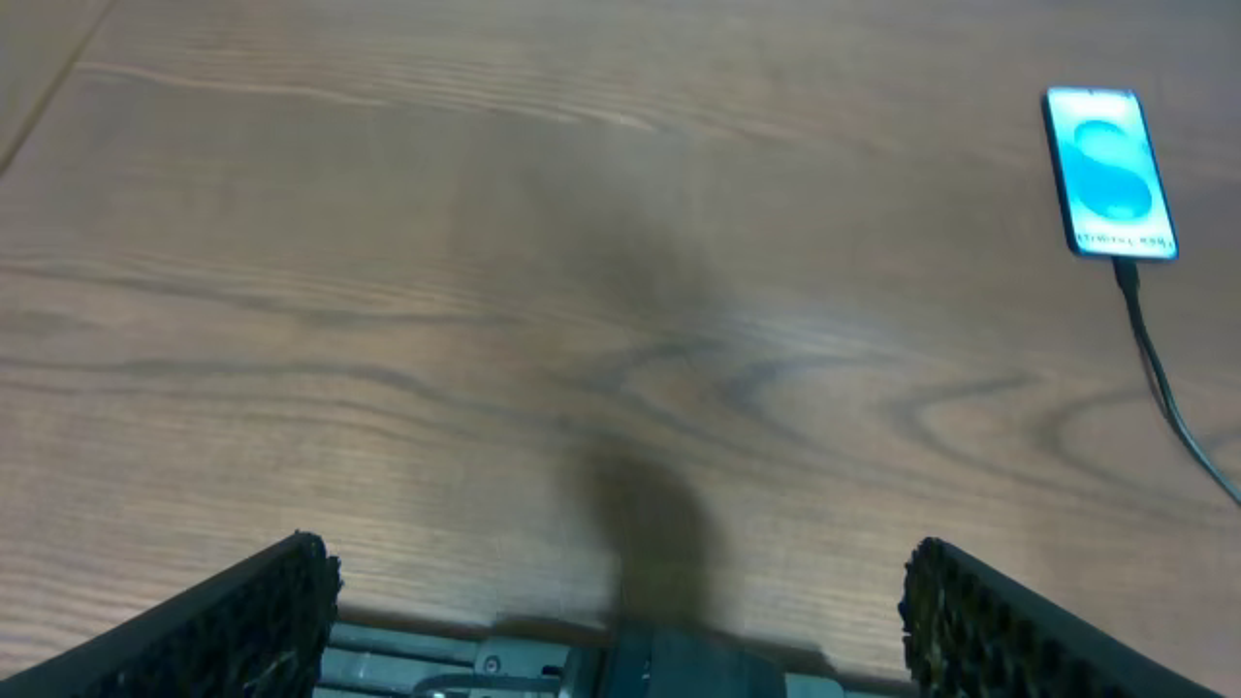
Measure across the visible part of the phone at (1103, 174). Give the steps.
Physical span ≈ 8.0 cm
Edge pixels: (1058, 183), (1157, 165)
Apparent span = √((1157 − 1058)² + (183 − 165)²) = 101 px
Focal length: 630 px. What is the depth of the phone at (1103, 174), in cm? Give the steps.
Distance from the camera = focal length × physical span / apparent span = 630 × 8.0 / 101 = 49.9 cm
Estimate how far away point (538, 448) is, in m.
0.411
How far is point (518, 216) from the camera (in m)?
0.480
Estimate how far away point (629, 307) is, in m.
0.449
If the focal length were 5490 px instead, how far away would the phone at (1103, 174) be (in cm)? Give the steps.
Distance from the camera = focal length × physical span / apparent span = 5490 × 8.0 / 101 = 434.9 cm
